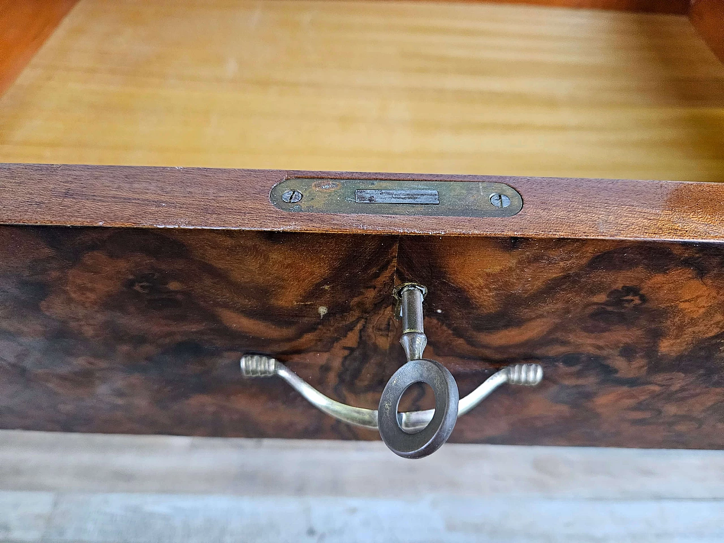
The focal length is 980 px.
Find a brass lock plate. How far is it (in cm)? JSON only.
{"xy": [395, 197], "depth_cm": 29.1}
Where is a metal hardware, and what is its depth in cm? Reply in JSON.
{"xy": [412, 372], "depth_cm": 28.3}
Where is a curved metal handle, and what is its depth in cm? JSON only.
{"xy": [371, 416], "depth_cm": 30.6}
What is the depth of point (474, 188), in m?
0.297
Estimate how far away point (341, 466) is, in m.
0.365
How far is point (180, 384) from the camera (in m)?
0.337
